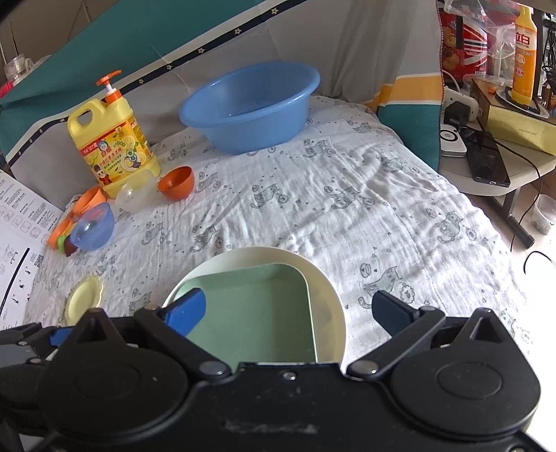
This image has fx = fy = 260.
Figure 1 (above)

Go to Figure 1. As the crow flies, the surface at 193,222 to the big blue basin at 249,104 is 34.7 cm.
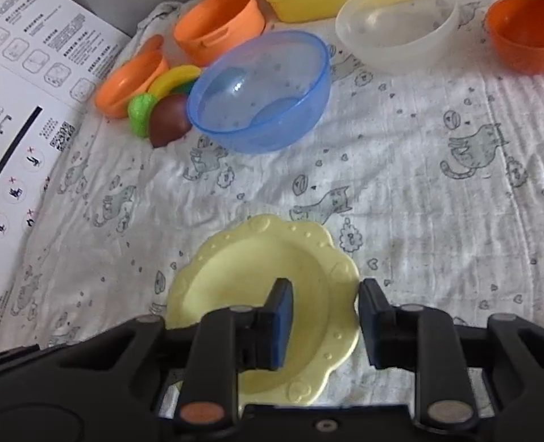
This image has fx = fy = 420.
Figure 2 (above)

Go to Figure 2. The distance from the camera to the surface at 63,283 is 33.2 cm.
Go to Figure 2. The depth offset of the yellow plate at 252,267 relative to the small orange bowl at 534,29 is -5.3 cm.
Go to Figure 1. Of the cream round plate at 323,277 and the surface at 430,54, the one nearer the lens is the cream round plate at 323,277.
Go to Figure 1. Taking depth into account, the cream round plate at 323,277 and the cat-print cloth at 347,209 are 11.0 cm apart.
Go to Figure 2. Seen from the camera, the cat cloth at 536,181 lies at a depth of 19.7 cm.
